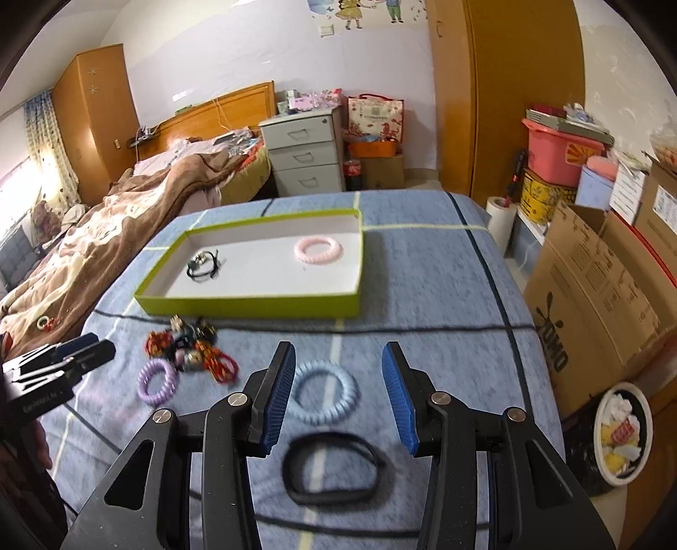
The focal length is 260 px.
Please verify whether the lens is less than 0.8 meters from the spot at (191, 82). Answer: no
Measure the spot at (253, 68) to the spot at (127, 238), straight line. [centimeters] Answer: 153.2 centimeters
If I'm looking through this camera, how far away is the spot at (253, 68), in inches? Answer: 50.5 inches
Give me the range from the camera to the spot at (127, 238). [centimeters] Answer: 60.0 centimeters
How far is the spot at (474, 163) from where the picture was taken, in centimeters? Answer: 85.6 centimeters
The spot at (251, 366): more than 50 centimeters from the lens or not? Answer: no
